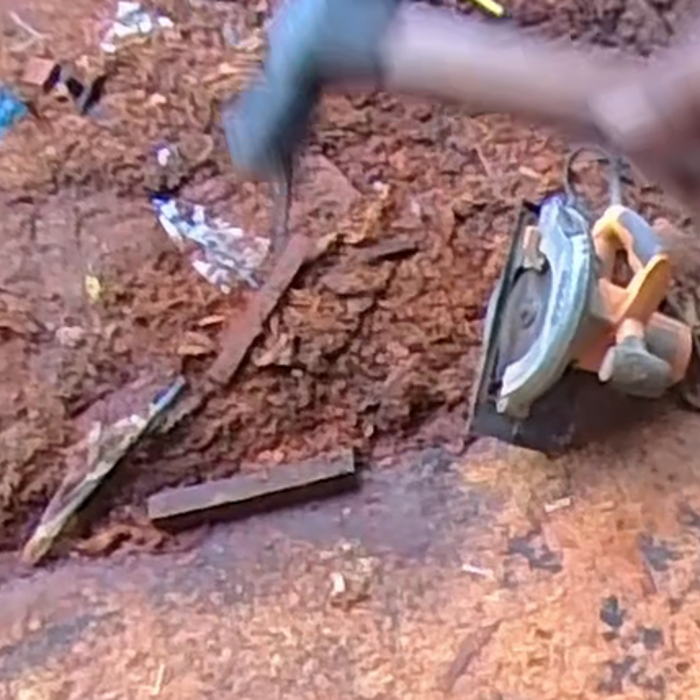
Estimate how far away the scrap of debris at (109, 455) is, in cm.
134.9
